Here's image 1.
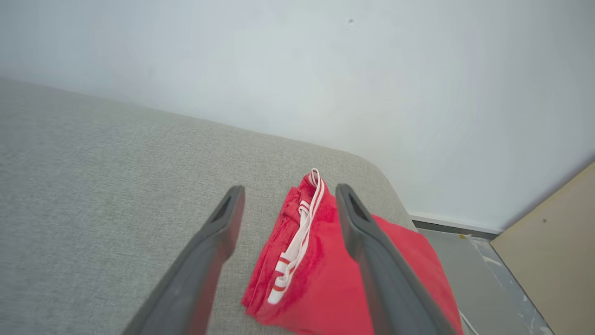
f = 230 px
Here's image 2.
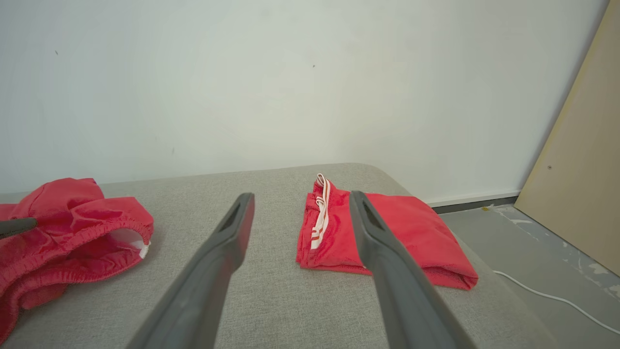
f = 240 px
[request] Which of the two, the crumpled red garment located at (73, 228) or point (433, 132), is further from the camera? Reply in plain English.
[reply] Depth comparison of the crumpled red garment located at (73, 228) and point (433, 132): the farther is point (433, 132).
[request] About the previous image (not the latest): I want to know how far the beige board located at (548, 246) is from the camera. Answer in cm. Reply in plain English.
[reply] The camera sees the beige board located at (548, 246) at a depth of 74.0 cm.
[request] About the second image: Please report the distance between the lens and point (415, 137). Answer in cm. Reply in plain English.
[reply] The estimated depth of point (415, 137) from the camera is 75.9 cm.
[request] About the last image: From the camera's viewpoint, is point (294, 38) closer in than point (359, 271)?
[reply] no
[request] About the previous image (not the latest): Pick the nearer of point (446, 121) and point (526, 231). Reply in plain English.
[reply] Of point (526, 231) and point (446, 121), the one nearer the lens is point (446, 121).
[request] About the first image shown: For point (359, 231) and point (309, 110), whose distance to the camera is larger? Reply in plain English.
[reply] Depth comparison of point (359, 231) and point (309, 110): the farther is point (309, 110).
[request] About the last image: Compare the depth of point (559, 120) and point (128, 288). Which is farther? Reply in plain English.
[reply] Of point (559, 120) and point (128, 288), the one with the larger depth is point (559, 120).
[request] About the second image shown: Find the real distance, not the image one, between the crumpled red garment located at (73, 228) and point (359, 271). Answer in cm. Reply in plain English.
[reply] Measured in 3D, the distance from the crumpled red garment located at (73, 228) to point (359, 271) is 30.7 cm.
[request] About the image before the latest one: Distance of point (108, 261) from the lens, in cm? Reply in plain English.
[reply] The range from the camera to point (108, 261) is 17.2 cm.
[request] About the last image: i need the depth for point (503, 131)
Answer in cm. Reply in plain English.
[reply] The estimated depth of point (503, 131) from the camera is 82.7 cm.
